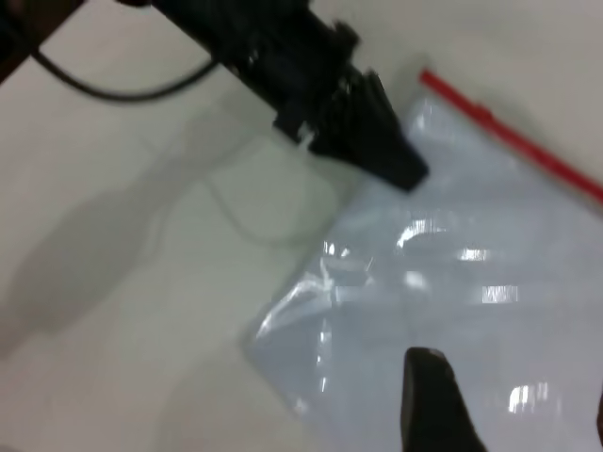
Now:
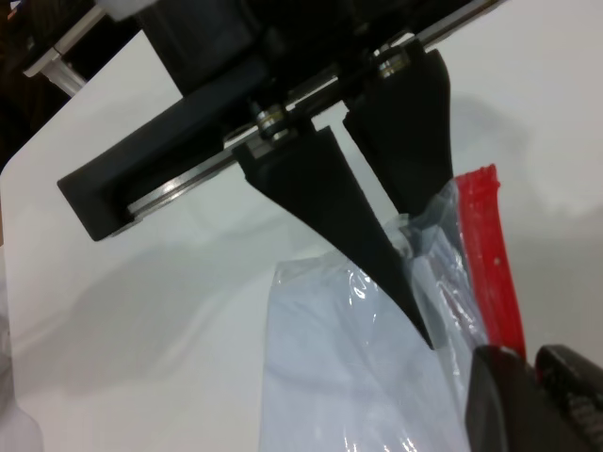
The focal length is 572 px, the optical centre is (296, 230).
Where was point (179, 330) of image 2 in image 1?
[174, 340]
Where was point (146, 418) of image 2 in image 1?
[157, 423]
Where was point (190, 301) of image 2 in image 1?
[180, 314]
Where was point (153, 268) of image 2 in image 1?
[129, 288]
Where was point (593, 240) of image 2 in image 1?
[527, 235]
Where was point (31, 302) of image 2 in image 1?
out of view
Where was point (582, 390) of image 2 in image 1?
on the gripper
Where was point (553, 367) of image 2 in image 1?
on the gripper
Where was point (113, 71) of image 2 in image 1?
[27, 93]
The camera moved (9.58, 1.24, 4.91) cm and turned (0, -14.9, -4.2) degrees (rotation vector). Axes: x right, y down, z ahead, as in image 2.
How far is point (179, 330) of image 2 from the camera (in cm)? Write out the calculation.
Same point in image 1: (174, 340)
Lens distortion: small
Corrected for the turn = (174, 340) rotated by (0, 14.9, 4.2) degrees = (317, 334)
Shift in x = 317 - 179 = 138 px
Pixels from centre = 317 - 296 = 21 px
Depth = (focal length * move right - pixels from centre * move ahead) / shift = (572 * 9.58 - 21 * 4.91) / 138 = (5479.76 - 103.11) / 138 = 5376.65 / 138 = 39.0 cm
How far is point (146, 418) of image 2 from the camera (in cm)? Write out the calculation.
Same point in image 1: (157, 423)
Lens distortion: small
Corrected for the turn = (157, 423) rotated by (0, 14.9, 4.2) degrees = (295, 412)
Shift in x = 295 - 146 = 149 px
Pixels from centre = 295 - 296 = -1 px
Depth = (focal length * move right - pixels from centre * move ahead) / shift = (572 * 9.58 - (-1) * 4.91) / 149 = (5479.76 - (-4.91)) / 149 = 5484.67 / 149 = 36.8 cm
